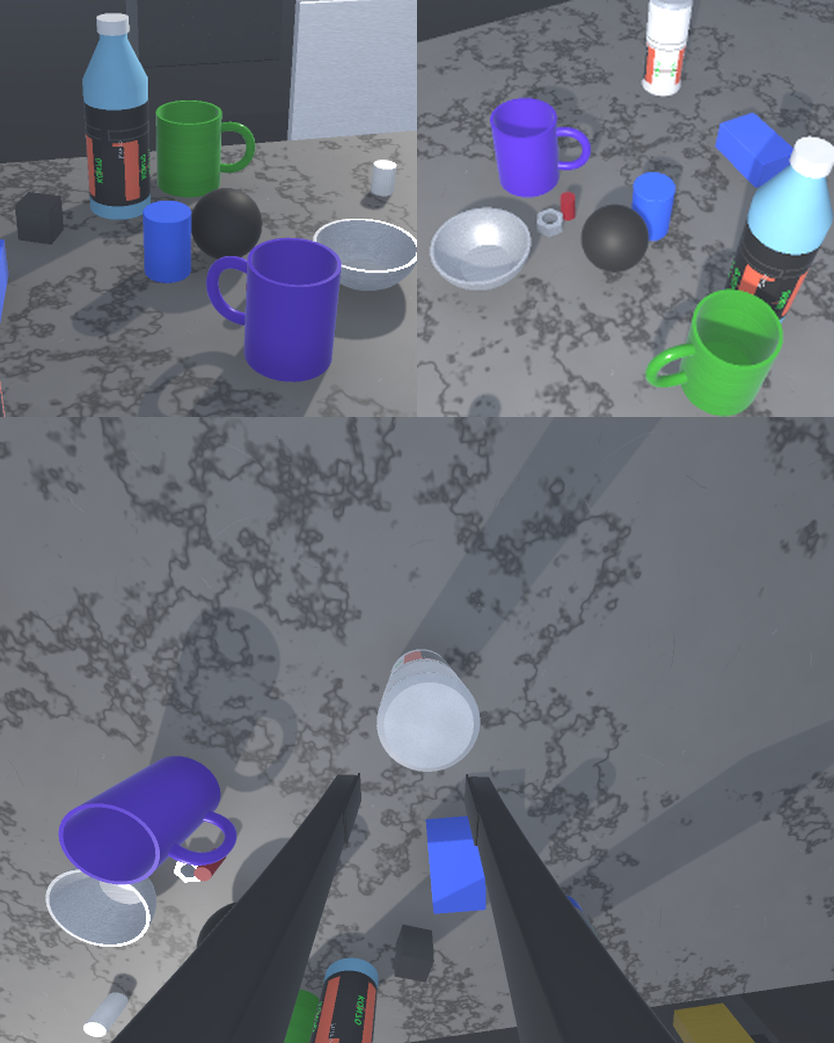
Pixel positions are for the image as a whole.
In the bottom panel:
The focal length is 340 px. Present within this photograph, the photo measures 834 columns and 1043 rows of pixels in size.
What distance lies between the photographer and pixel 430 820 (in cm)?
34.0

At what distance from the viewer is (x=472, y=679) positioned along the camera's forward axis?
30.1cm

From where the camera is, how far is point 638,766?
330 millimetres

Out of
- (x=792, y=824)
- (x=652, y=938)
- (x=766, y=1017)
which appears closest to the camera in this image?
(x=792, y=824)

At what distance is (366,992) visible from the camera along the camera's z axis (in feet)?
1.220

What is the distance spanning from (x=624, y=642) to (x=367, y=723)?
0.763 ft

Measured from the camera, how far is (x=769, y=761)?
331mm

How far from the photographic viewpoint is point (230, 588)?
274 millimetres

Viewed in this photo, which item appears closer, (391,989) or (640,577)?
(640,577)

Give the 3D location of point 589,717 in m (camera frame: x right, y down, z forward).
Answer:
(0.157, -0.012, 0.313)

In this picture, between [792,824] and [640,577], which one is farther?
[792,824]

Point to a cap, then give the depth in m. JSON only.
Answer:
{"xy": [208, 870], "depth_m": 0.324}

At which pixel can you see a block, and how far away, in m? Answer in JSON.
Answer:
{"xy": [454, 866], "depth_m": 0.316}

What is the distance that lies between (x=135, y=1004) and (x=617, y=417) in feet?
2.470

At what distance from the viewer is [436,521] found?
262mm

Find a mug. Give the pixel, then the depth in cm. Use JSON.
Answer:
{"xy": [162, 812], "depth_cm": 25.9}

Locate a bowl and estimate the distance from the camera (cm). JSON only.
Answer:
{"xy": [101, 908], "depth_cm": 35.7}

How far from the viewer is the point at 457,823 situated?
332 millimetres

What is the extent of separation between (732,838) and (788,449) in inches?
13.33

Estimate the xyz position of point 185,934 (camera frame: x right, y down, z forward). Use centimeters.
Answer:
(-25.7, 22.8, 38.4)

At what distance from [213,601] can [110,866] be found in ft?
0.725

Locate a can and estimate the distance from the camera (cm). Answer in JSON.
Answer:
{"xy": [426, 714], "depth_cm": 17.1}
